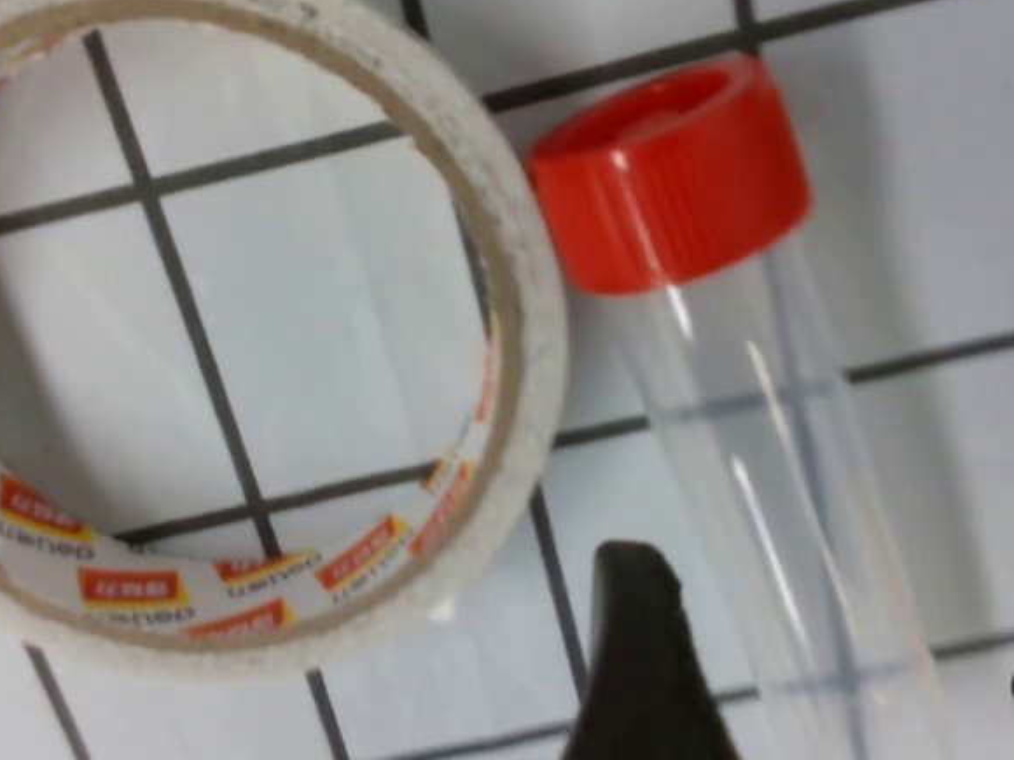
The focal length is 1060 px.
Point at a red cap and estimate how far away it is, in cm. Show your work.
Position in the image: (673, 179)
Edge pixels: (550, 227), (792, 132)
Apparent size = √((792 - 550)² + (227 - 132)²) = 260 px
Physical size ≈ 2.8 cm
Distance from the camera = focal length · physical size / apparent size = 1060 · 2.8 / 260 = 11.4 cm
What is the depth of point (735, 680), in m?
0.164
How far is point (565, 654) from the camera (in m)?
0.163
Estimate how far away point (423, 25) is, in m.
0.133
